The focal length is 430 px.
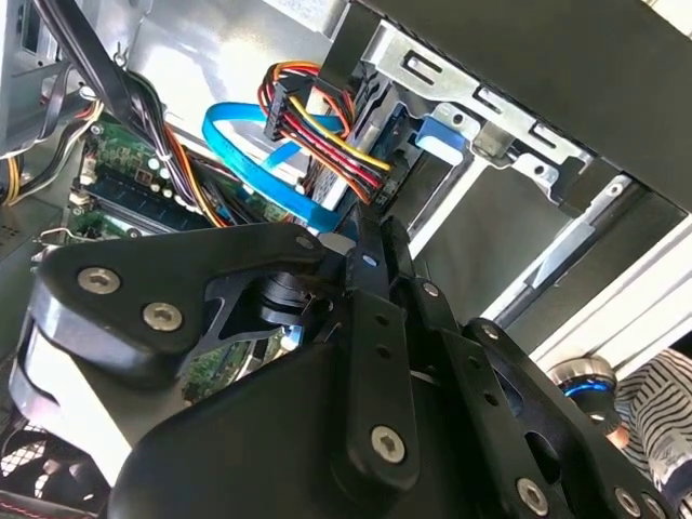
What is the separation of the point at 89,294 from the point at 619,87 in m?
0.143

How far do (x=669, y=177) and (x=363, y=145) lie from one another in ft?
0.335

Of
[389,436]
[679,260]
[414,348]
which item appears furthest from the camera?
[679,260]

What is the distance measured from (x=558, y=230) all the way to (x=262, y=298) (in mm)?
114

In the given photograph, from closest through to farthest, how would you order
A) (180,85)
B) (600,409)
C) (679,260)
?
1. (180,85)
2. (679,260)
3. (600,409)

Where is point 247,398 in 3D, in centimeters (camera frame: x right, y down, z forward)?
(-1.6, 2.3, 7.0)

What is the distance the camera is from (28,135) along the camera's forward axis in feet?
0.732

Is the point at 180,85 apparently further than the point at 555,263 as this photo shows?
Yes

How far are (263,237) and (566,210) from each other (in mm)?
107

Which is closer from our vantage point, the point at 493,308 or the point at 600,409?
the point at 493,308

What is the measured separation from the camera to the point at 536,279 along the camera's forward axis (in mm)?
166

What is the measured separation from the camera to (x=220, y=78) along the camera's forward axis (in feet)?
0.947

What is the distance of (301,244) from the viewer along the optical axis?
0.375ft

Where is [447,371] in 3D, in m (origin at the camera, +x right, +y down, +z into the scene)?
(0.023, 0.026, 0.095)

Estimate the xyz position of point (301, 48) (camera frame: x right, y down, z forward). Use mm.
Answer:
(-28, -135, 277)

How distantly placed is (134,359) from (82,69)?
0.525ft

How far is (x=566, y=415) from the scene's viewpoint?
3.89 inches

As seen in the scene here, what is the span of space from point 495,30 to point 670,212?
0.287ft

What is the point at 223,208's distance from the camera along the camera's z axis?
0.892 ft

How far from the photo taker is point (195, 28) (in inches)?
10.69

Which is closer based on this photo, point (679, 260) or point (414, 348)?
point (414, 348)

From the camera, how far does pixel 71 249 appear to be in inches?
2.99

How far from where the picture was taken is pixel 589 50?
0.383 feet
